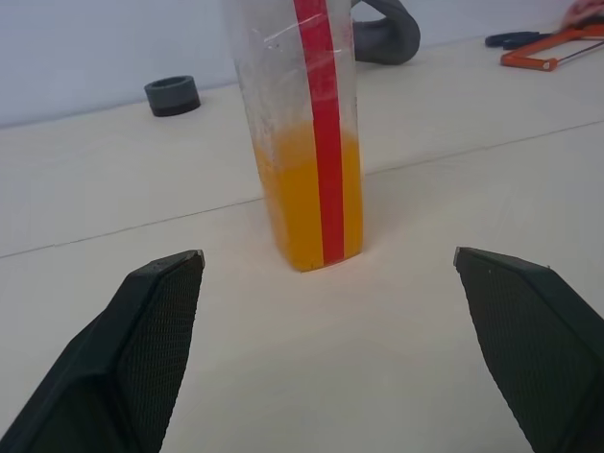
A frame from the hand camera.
From the viewpoint of this photo, the surface at x=537, y=291 is 7.0 cm away.
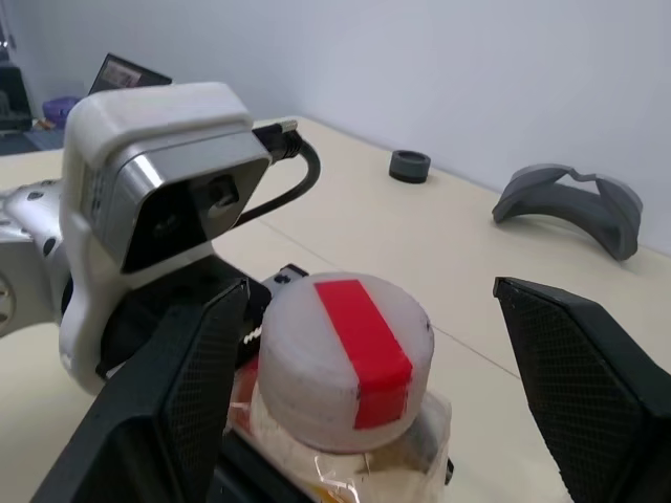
From the viewpoint of this photo, the surface at x=342, y=423 is 9.1 cm away.
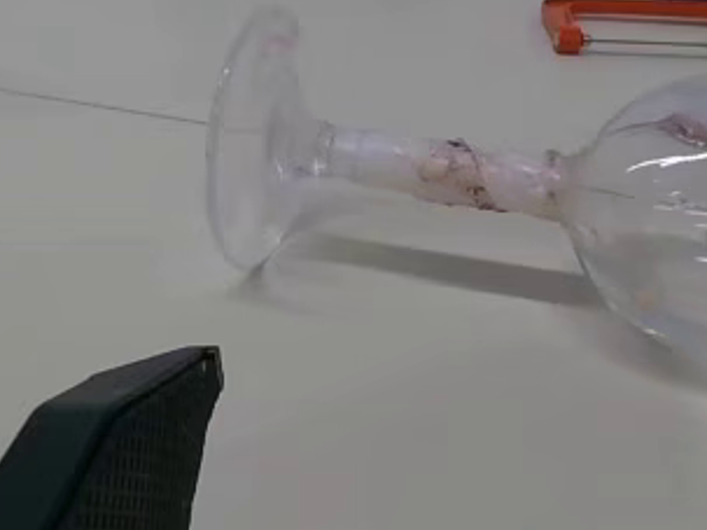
From the viewpoint of this photo, the surface at x=526, y=257 is 25.1 cm away.
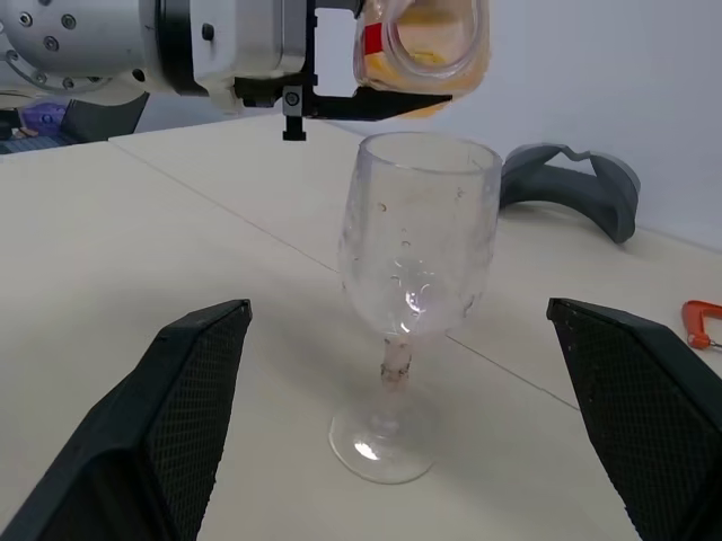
From the viewpoint of this photo, the surface at x=555, y=167 is 55.7 cm away.
